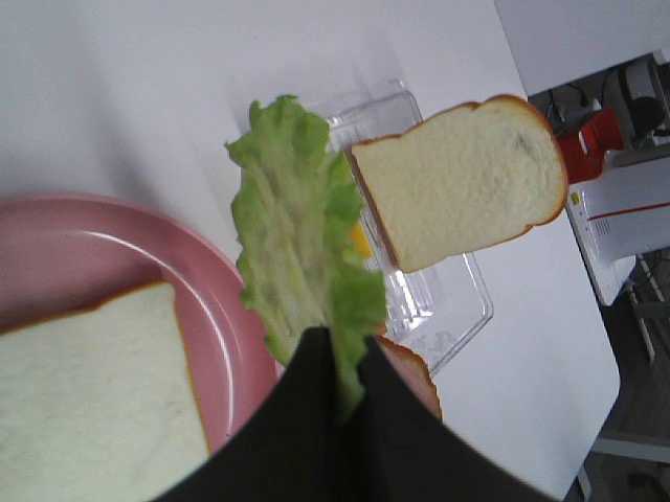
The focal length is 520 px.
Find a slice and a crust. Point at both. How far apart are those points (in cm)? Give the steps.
Slice: pixel (456, 185), depth ≈ 36.2 cm
Crust: pixel (525, 107), depth ≈ 33.8 cm
Difference across the image ≈ 6.2 cm
Depth difference = 36.2 − 33.8 = 2.4 cm
Total distance = √(difference across the image² + depth difference²) = √(6.2² + 2.4²) = 6.6 cm
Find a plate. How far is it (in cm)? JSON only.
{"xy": [75, 250], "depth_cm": 24.9}
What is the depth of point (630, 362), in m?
2.518
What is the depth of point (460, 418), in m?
0.437
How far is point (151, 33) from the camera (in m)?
0.308
